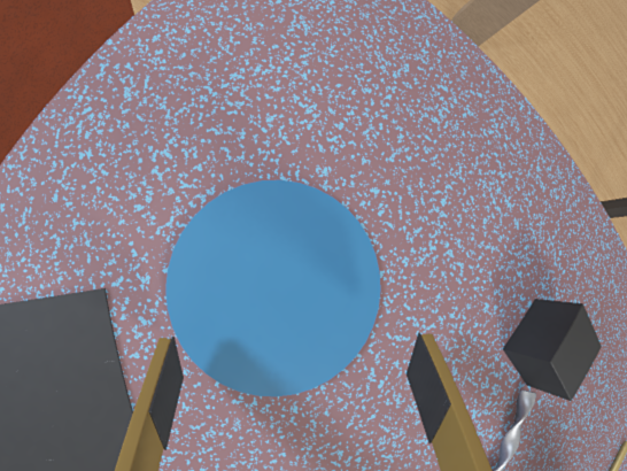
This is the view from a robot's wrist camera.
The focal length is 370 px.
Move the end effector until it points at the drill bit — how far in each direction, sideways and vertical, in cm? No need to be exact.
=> Right: 15 centimetres; down: 9 centimetres
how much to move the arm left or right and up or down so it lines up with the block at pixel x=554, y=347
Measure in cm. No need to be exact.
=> Right: 14 centimetres; down: 2 centimetres
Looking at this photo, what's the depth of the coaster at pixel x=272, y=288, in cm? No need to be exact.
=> 17 centimetres
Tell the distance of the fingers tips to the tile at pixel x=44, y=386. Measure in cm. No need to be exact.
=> 12 centimetres
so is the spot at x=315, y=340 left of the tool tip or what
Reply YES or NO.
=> NO
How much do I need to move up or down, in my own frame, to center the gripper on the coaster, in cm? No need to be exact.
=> Up: 1 centimetre
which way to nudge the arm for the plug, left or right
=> Right
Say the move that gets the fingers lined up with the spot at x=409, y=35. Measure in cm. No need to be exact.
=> Right: 7 centimetres; up: 13 centimetres
